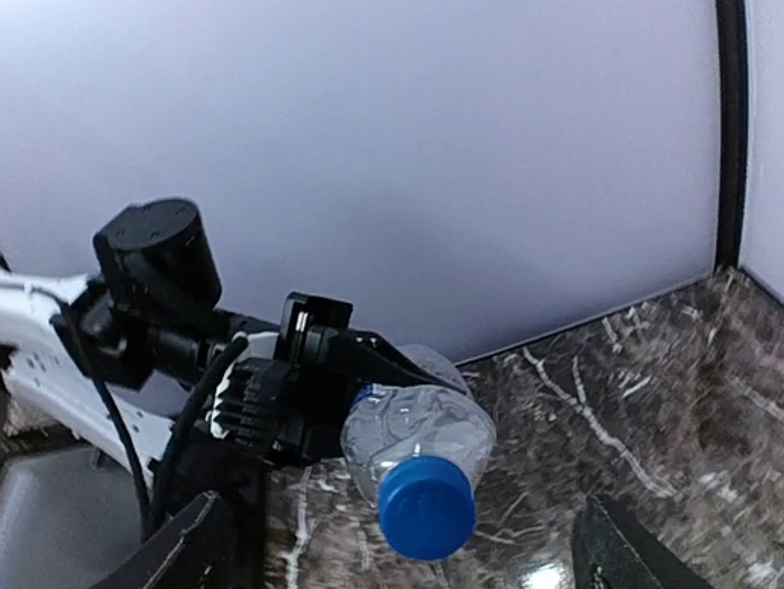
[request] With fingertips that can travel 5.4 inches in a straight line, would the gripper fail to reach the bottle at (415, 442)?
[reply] no
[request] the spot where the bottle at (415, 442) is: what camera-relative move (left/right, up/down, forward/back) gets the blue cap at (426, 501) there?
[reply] 0.1 inches left / 0.1 inches up / 1.8 inches forward
